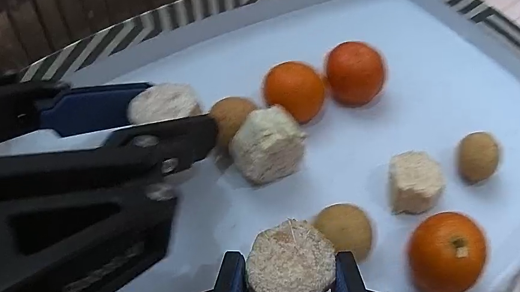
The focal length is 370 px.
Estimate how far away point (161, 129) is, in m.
0.118
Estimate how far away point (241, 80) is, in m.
0.210
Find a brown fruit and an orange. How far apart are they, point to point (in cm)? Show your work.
Brown fruit: pixel (345, 229), depth ≈ 13.3 cm
Orange: pixel (447, 253), depth ≈ 11.8 cm
Gap across the image ≈ 3.6 cm
Depth gap = 13.3 − 11.8 = 1.5 cm
Straight-line distance = √(gap across the image² + depth gap²) = √(3.6² + 1.5²) = 3.9 cm
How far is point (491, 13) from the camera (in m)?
0.216
